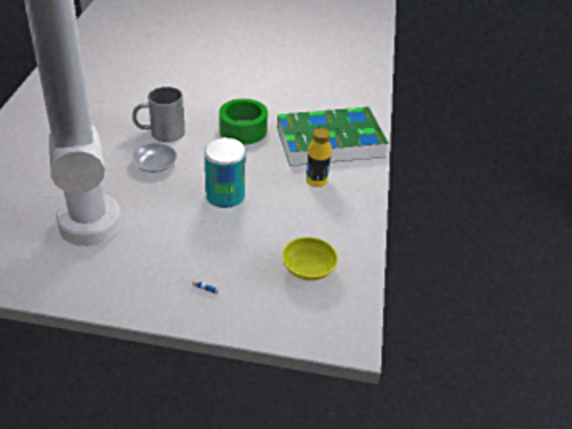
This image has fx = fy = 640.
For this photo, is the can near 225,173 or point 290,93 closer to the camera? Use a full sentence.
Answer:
In the depth comparison of the can near 225,173 and point 290,93, the closer one is the can near 225,173.
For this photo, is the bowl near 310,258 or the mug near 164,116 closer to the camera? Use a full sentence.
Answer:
In the depth comparison of the bowl near 310,258 and the mug near 164,116, the closer one is the bowl.
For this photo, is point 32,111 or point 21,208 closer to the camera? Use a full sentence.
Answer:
In the depth comparison of point 32,111 and point 21,208, the closer one is point 21,208.
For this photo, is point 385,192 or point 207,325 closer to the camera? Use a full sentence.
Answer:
In the depth comparison of point 385,192 and point 207,325, the closer one is point 207,325.
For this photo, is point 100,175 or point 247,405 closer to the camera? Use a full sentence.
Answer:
In the depth comparison of point 100,175 and point 247,405, the closer one is point 100,175.
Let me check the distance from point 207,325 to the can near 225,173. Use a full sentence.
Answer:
The can near 225,173 lies at a distance from point 207,325 of about 28.1 cm.
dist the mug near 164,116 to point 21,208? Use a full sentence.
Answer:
From the mug near 164,116 to point 21,208 it is 33.5 cm.
